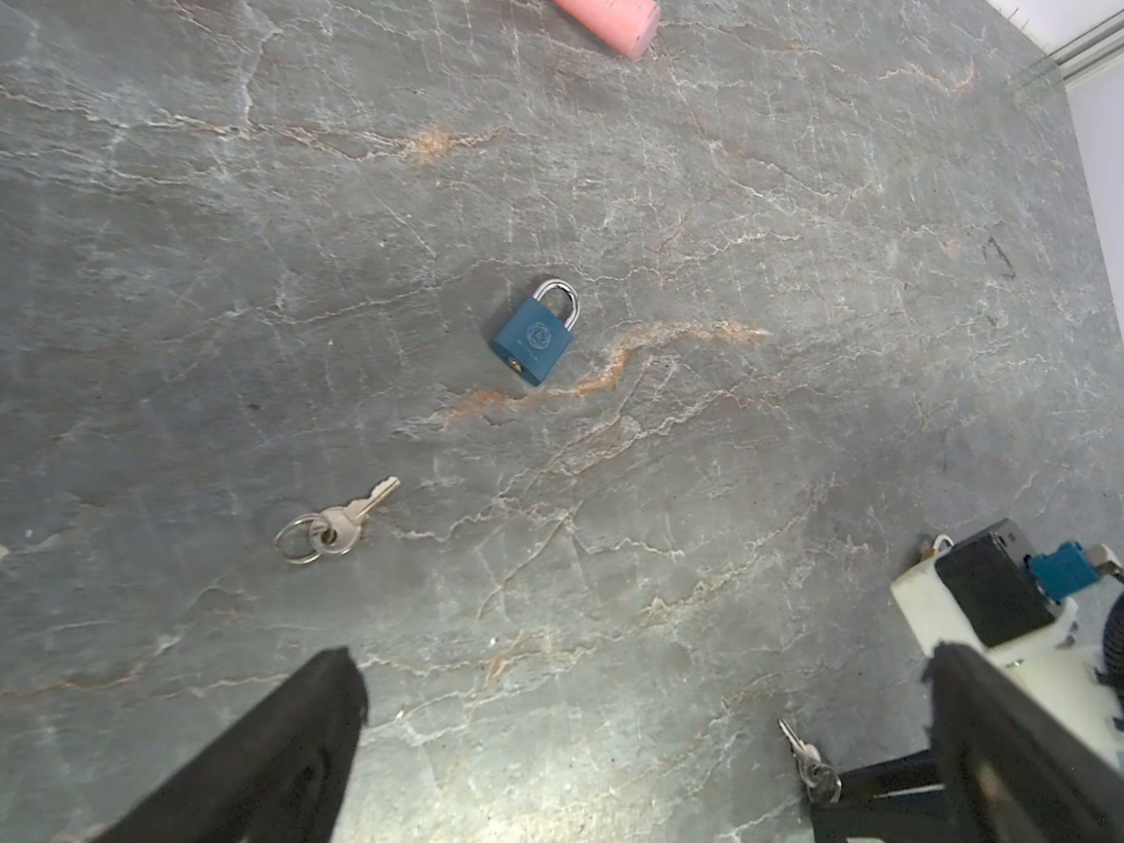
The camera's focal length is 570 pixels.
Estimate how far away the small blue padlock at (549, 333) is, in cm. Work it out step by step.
Real size ≈ 2.4 cm
Edges: (518, 309), (567, 347)
Apparent size = sqrt((567 - 518)^2 + (347 - 309)^2) = 62 px
Distance = focal length * real size / apparent size = 570 * 2.4 / 62 = 22.1 cm
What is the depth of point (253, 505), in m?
0.175
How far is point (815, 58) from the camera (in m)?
0.395
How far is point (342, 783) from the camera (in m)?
0.090
